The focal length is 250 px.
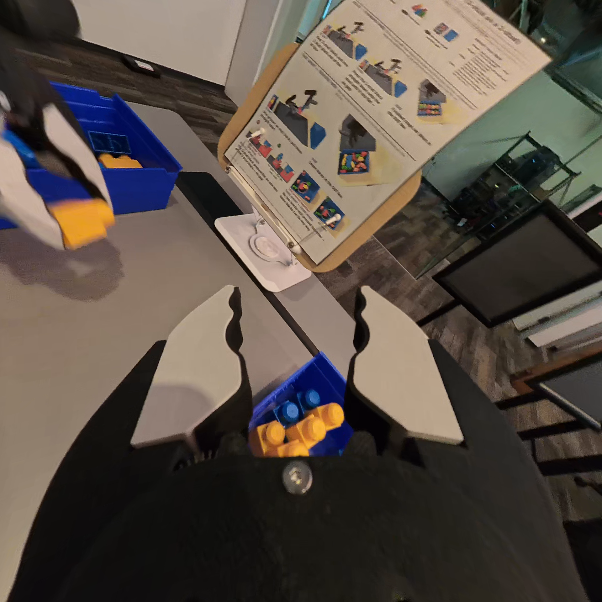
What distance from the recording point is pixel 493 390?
7.229 feet

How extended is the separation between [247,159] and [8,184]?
34.3 centimetres

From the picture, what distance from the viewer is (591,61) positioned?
3.86 meters

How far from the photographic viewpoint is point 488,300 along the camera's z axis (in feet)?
2.49

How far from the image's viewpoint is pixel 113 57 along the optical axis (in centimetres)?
221.9

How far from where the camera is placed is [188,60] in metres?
2.58

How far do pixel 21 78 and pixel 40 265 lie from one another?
25.0 centimetres

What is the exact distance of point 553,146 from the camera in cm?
453.0

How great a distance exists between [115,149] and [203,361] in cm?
62.5

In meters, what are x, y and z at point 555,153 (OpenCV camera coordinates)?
(4.494, -2.603, 4.466)

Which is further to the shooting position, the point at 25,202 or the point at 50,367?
the point at 50,367

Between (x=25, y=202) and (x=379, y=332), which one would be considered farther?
(x=25, y=202)

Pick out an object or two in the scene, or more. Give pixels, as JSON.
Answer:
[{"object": "blue bin", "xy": [312, 371]}]

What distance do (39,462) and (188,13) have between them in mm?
3547

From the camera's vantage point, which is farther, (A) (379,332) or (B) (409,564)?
(A) (379,332)

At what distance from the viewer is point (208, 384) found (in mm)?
74

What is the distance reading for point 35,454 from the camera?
0.26m

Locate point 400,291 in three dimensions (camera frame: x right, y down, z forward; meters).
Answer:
(0.938, -0.090, 2.387)
